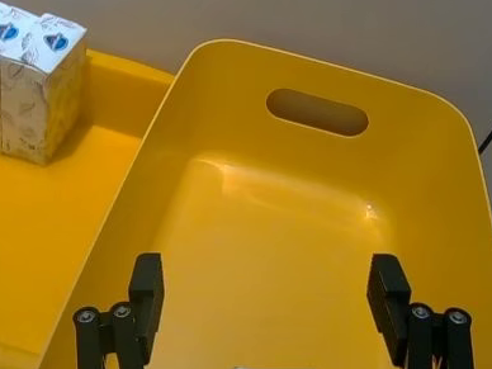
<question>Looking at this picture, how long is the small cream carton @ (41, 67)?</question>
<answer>I'd say 11.2 centimeters.</answer>
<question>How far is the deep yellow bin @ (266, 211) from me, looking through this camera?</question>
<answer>It's roughly 41.2 centimeters from the lens.</answer>
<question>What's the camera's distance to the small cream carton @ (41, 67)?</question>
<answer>That's 32.6 centimeters.</answer>
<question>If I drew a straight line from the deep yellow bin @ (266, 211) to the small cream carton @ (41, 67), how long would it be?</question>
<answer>It's about 20.2 centimeters.</answer>
